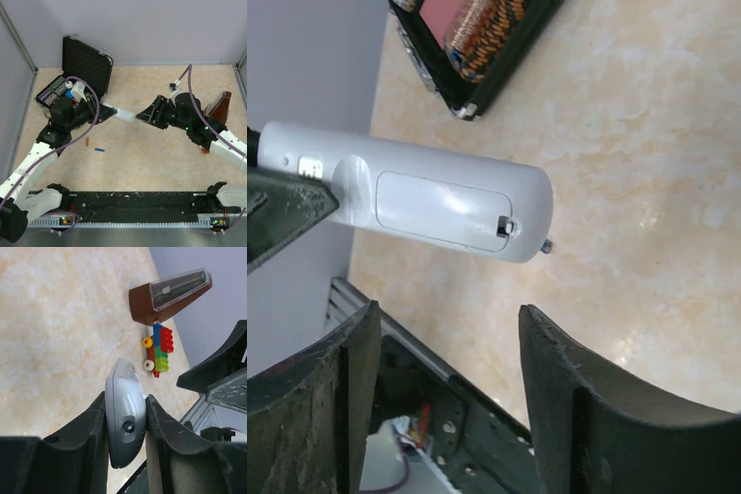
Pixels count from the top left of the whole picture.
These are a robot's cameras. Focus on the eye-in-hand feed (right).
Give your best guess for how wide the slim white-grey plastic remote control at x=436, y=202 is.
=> ~4.1 centimeters.
